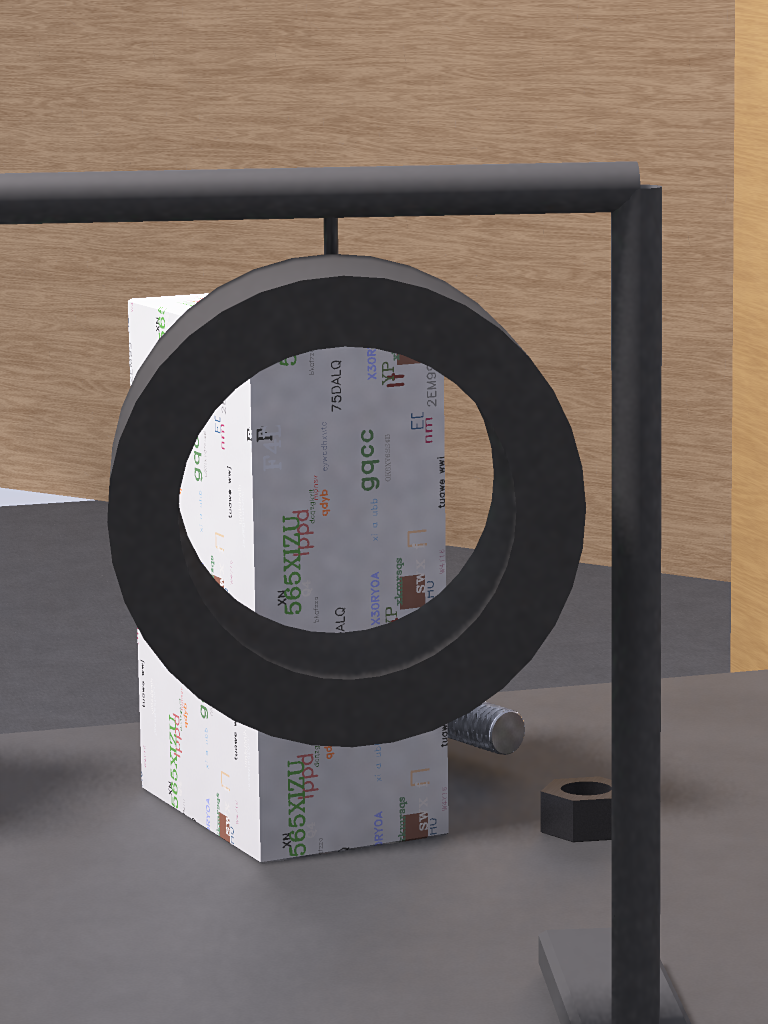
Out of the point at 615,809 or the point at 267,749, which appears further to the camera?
the point at 267,749

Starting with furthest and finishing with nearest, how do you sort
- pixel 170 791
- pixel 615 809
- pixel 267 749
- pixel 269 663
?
pixel 170 791, pixel 267 749, pixel 615 809, pixel 269 663

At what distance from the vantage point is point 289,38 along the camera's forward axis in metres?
5.16

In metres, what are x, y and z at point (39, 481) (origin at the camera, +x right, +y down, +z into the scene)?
(-0.625, -0.055, 5.660)

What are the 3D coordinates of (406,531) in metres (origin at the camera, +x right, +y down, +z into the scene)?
(0.007, 0.006, 0.960)

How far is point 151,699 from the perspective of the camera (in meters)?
1.03

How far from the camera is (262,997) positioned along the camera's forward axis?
0.84 metres

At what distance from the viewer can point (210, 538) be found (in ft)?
3.17

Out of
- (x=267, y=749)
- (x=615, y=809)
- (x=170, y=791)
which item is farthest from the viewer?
(x=170, y=791)

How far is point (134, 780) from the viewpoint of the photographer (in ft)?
3.46

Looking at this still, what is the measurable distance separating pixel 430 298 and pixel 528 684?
138.02 inches

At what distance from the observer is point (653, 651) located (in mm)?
755

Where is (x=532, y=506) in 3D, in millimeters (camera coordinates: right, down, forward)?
(33, -1, 702)

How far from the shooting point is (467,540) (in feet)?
16.74

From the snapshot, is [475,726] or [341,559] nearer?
[341,559]

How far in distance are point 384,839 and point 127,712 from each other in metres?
3.11

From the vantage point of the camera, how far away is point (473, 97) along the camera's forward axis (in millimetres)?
4959

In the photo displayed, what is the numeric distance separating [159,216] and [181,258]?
4.67 meters

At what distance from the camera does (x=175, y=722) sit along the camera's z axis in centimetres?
100.9

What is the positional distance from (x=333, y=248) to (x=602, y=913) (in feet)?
0.84

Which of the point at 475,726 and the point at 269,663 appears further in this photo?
the point at 475,726

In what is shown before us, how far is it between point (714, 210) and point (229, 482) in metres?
3.84

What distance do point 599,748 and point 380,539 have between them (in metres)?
0.17
